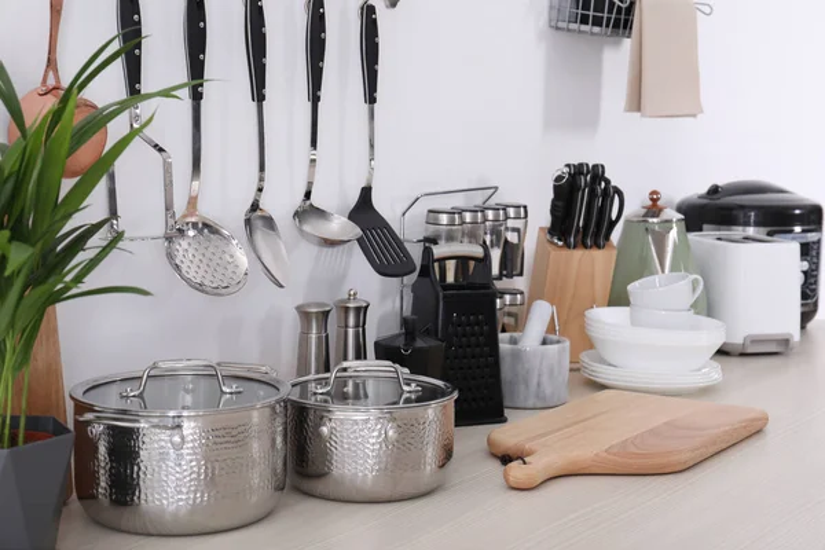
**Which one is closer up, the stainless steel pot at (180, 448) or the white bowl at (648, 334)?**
The stainless steel pot, by the look of it.

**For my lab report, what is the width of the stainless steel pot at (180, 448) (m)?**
0.2 m wide.

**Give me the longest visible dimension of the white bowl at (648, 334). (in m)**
Best guess, 0.2 m.

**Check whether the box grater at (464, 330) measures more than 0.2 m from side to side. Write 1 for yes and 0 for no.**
0

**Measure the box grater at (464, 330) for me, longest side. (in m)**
Around 0.2 m, longest side.

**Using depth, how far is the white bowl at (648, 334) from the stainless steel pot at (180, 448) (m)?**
I get 0.9 m.

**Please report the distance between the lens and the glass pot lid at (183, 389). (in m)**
Approximately 2.0 m.

